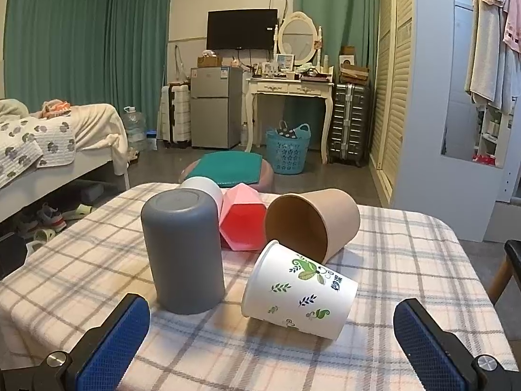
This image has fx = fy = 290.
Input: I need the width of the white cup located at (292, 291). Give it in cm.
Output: 5.8cm.
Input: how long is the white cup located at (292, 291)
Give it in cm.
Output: 8.1cm.
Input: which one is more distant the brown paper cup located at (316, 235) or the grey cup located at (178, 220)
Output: The brown paper cup.
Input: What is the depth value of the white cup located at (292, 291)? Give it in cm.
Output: 21.7cm.
